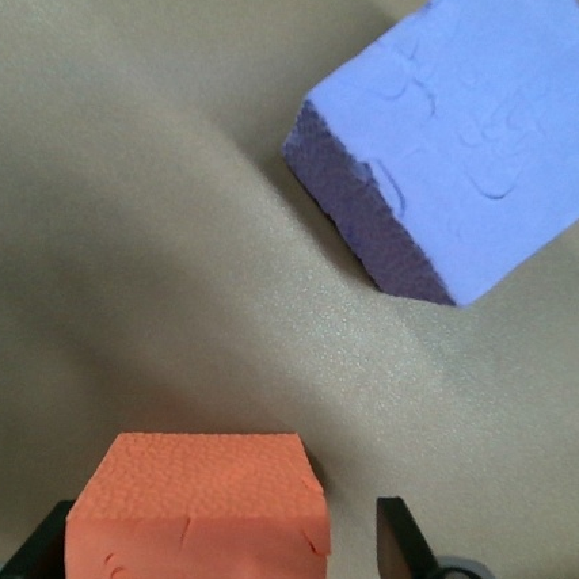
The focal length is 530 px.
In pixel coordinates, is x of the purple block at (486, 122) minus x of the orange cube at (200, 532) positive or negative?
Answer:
positive
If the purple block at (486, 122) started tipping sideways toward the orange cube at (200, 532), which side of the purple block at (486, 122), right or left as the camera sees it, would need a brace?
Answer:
left
